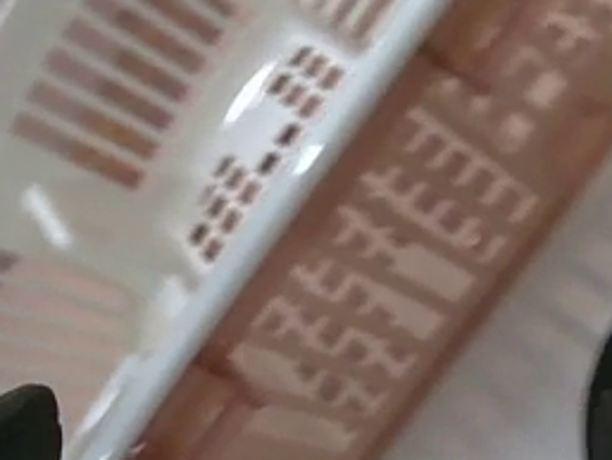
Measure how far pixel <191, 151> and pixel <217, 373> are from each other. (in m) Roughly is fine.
0.32 meters
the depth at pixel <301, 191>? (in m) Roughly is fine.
0.32 meters
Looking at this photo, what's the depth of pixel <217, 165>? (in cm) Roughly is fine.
63 centimeters
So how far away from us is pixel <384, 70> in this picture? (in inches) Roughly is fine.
12 inches
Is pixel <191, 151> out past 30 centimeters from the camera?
Yes
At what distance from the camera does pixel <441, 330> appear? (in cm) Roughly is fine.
43 centimeters
